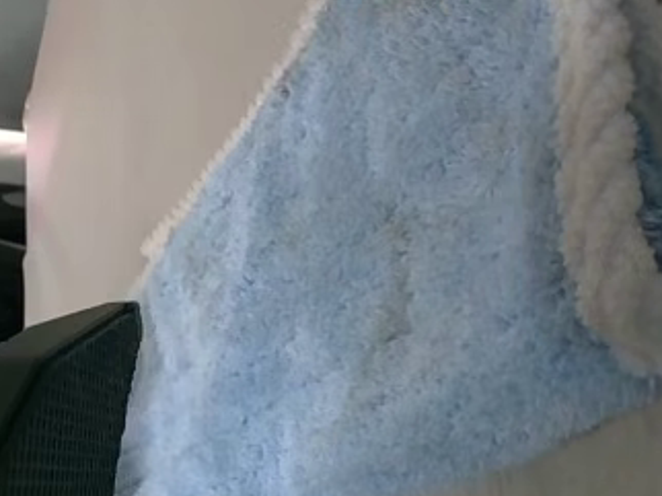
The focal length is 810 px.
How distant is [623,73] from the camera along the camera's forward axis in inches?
3.53

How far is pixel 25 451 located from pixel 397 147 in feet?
0.301

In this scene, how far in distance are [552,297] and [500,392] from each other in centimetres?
2.0

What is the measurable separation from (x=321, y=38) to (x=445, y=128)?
51 millimetres

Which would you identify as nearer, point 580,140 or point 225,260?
point 580,140

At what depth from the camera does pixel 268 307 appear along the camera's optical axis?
0.189 m

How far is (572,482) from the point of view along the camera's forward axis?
0.110 meters

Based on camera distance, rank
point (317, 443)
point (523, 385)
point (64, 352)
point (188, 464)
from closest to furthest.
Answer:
point (64, 352) → point (523, 385) → point (317, 443) → point (188, 464)

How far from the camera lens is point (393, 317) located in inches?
5.54

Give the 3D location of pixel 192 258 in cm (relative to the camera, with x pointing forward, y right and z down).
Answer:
(24.3, -4.1, 0.3)

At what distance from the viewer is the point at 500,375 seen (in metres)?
0.110

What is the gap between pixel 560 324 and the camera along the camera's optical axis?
0.321ft

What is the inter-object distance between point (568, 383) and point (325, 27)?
0.097m

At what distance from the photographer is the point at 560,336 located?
9.9cm

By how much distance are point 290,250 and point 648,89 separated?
10.1 cm

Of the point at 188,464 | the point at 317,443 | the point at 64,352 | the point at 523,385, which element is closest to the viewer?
the point at 64,352

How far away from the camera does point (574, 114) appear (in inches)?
3.62

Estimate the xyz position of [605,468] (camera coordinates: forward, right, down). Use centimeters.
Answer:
(10.5, 3.5, 2.8)

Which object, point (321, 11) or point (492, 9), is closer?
point (492, 9)

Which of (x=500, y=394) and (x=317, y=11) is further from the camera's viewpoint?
(x=317, y=11)

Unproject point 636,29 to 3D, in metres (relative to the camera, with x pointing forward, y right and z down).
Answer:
(0.093, 0.035, -0.025)

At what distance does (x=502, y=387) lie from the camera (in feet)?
0.364

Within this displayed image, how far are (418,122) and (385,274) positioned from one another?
2.7cm
